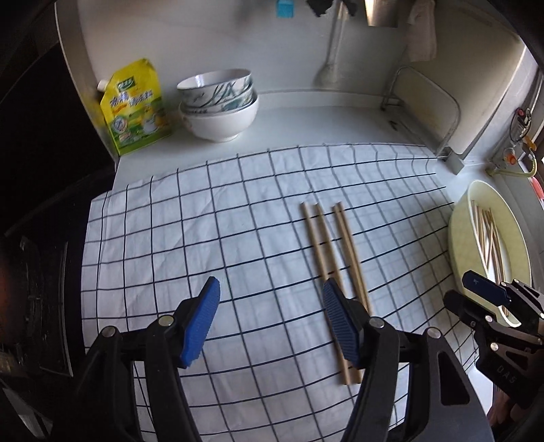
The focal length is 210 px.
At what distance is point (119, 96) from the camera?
24.6 cm

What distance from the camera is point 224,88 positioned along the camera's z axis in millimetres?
229

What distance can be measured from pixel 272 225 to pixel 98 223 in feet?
0.901

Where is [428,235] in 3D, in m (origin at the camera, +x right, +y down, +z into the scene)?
(0.257, 0.012, 0.270)

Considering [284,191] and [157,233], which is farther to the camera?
[284,191]

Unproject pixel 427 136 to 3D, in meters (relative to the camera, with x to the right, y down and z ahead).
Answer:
(0.382, -0.225, 0.368)

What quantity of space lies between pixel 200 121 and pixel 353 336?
12.21 inches

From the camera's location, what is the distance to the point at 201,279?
8.96 inches

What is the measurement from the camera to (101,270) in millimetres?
214

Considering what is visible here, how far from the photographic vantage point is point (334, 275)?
23.6 centimetres

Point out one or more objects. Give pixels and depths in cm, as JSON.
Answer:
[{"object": "chopsticks", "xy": [332, 256], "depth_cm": 24.4}, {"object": "shiny yellow plastic pouch", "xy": [136, 109], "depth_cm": 28.3}, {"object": "stacked bowls", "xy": [221, 102], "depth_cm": 24.8}, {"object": "white cloth", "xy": [204, 221], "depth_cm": 26.3}]

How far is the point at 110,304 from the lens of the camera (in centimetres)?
19.6

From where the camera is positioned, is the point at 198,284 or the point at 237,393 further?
the point at 198,284

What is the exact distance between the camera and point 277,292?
22.5 cm

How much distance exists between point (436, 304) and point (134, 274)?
16.52 inches

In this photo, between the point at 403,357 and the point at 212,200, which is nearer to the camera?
the point at 403,357

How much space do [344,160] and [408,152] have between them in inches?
6.02

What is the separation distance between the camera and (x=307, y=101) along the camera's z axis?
40.9cm
